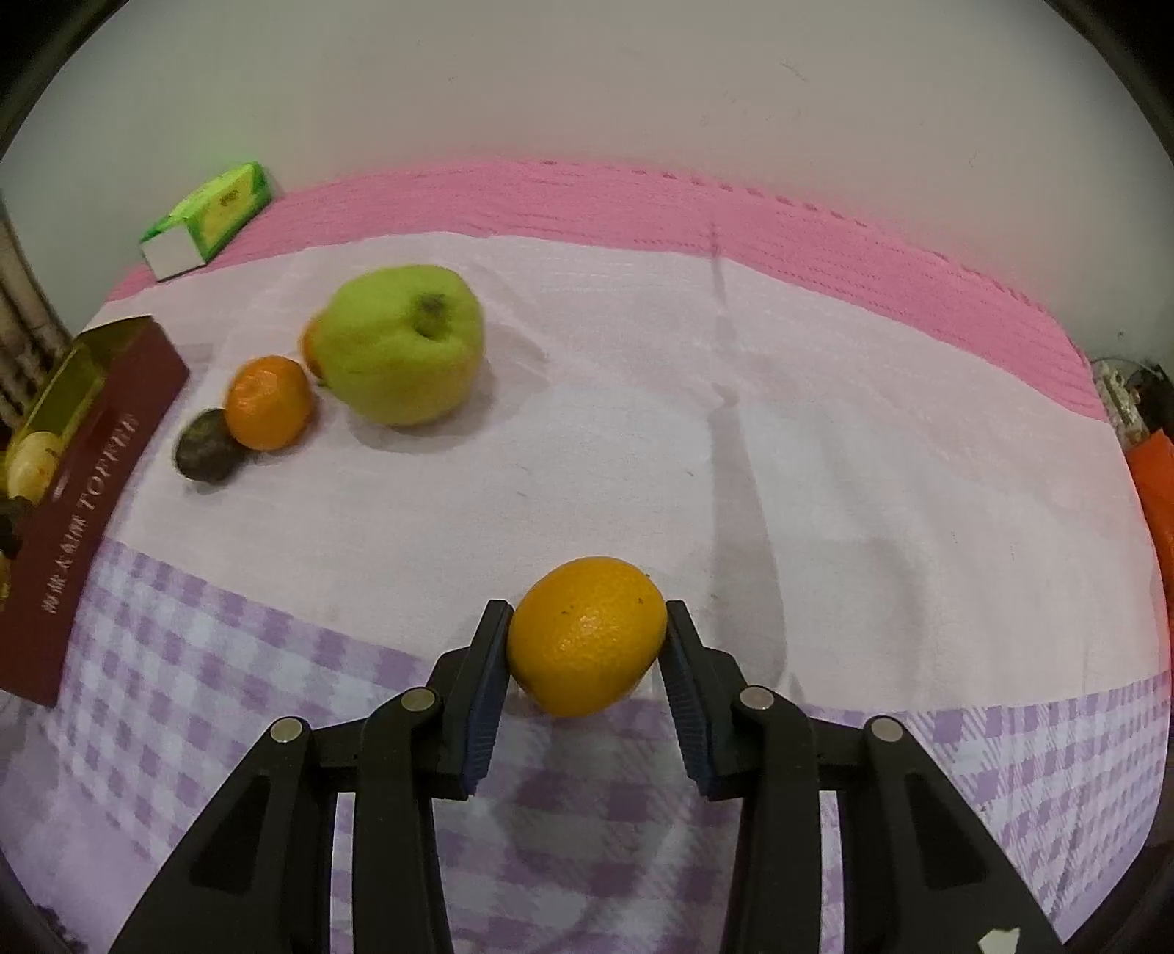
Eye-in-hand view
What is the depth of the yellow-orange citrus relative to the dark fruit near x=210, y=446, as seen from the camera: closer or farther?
Closer.

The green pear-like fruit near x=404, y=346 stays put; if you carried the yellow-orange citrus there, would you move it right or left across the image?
Left.

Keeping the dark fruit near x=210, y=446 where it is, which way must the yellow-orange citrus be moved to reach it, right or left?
Left.

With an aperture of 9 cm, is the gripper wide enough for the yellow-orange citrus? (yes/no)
Yes.

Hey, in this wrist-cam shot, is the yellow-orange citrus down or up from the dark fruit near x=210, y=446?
Down.

